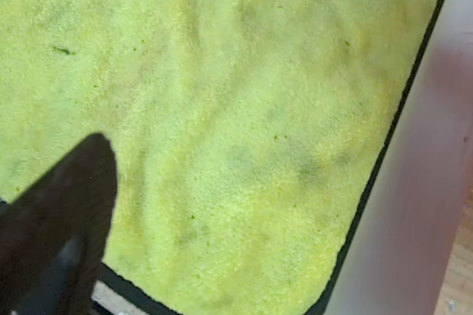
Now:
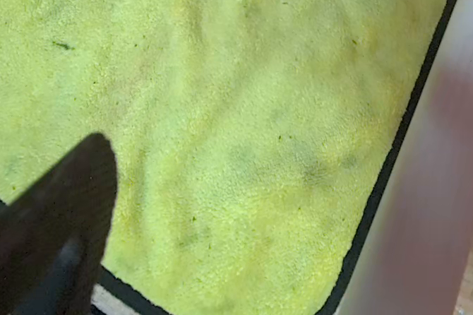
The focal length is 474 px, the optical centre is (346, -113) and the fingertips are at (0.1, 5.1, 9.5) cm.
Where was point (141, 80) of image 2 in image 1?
[140, 83]
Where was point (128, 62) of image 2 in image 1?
[127, 66]
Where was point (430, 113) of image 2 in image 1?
[417, 112]
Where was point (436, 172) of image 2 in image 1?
[420, 169]
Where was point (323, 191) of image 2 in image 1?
[318, 188]
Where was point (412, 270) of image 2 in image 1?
[397, 260]
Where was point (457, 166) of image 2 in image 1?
[440, 162]
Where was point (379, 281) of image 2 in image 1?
[364, 274]
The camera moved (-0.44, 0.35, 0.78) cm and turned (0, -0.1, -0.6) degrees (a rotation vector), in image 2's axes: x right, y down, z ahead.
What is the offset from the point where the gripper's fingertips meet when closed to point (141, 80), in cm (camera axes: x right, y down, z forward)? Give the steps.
Match in image 1: (140, 83)
Lens distortion: small
Without the rotation = (140, 83) rotated by (0, 0.1, 0.6) degrees = (139, 81)
Parallax in x = 139 - 141 = -2 px, too small to triangulate
Depth ≈ 27.1 cm
Right of the camera ≈ -11.7 cm
Down from the camera ≈ 10.3 cm
From the fingertips = (right, down, depth) - fingertips = (-11.7, 10.3, 27.1) - (0.1, 5.1, 9.5) = (-11.8, 5.2, 17.6) cm
Between the fingers? no
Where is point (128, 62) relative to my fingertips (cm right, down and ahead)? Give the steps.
Match in image 1: (127, 66)
Lens distortion: small
Without the rotation = (127, 66) rotated by (0, 0.1, 0.6) degrees = (126, 64)
Parallax in x = 126 - 128 = -2 px, too small to triangulate
Depth ≈ 27.4 cm
Right of the camera ≈ -12.6 cm
Down from the camera ≈ 9.5 cm
From the fingertips = (right, down, depth) - fingertips = (-12.6, 9.5, 27.4) - (0.1, 5.1, 9.5) = (-12.7, 4.4, 17.9) cm
Between the fingers? no
